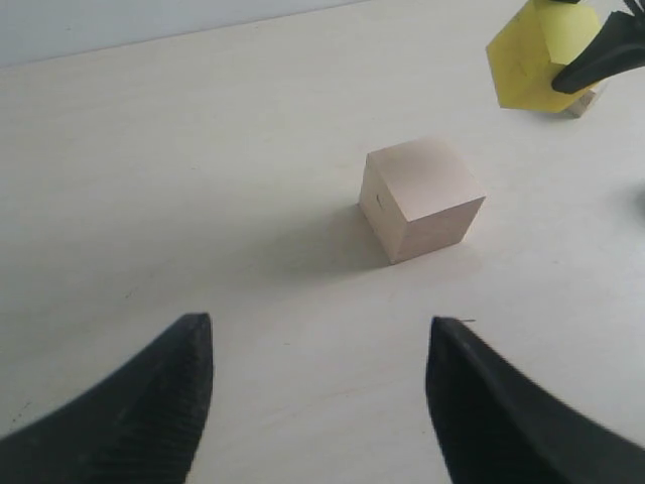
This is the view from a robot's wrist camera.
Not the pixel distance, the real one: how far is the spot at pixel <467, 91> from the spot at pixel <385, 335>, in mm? 341 millimeters.
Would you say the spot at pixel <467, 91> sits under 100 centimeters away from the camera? Yep.
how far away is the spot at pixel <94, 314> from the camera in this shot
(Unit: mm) 436 millimeters.
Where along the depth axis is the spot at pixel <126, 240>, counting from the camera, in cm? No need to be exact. 48 centimeters.
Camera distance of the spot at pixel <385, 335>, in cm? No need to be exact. 44 centimeters.
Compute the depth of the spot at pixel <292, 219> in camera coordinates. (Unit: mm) 501 millimeters.
